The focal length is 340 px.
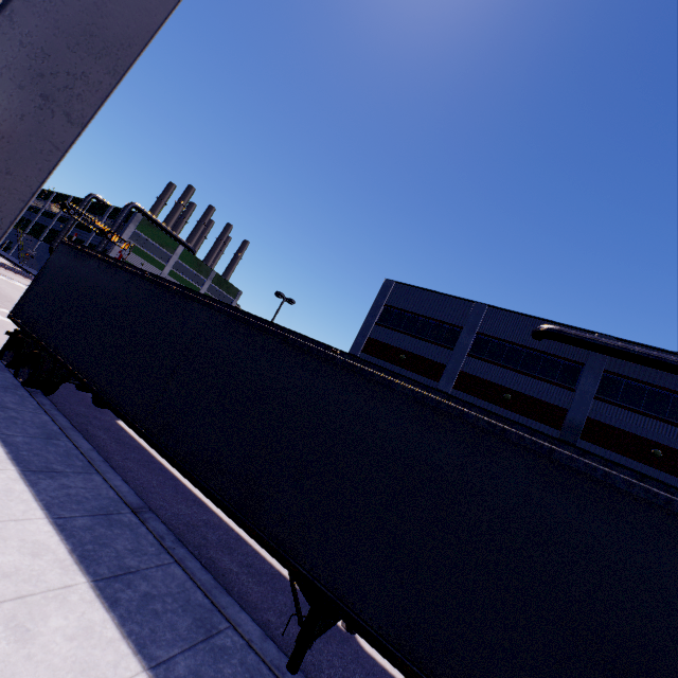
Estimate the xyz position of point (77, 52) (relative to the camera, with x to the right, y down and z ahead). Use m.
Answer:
(-0.51, -0.56, 0.66)

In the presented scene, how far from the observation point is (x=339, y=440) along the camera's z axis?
4633 millimetres

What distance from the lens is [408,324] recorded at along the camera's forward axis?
28.2 m

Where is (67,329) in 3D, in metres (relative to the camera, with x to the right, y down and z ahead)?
(-6.75, -0.22, 8.42)

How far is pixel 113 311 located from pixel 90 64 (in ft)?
28.4

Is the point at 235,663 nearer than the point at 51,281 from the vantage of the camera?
Yes

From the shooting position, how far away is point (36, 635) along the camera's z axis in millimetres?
3062

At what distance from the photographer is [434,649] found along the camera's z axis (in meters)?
3.43

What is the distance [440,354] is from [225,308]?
22.1m

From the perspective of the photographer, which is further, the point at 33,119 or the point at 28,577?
the point at 28,577

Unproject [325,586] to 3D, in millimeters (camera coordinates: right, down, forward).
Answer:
(-157, 2939, 4027)

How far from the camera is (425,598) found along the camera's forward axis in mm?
3619

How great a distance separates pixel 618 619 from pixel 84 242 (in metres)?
69.7

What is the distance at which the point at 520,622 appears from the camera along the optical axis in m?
3.26

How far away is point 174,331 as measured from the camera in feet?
22.4

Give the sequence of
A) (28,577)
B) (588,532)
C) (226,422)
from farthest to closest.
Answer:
(226,422)
(28,577)
(588,532)

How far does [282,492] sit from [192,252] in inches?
2529

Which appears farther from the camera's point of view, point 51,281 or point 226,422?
point 51,281

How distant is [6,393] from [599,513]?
10690 millimetres

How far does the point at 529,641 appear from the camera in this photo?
3.19 meters

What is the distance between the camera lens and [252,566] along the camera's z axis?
6254 millimetres

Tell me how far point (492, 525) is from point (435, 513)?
584 mm

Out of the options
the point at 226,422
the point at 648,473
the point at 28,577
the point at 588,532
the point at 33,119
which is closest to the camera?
the point at 33,119
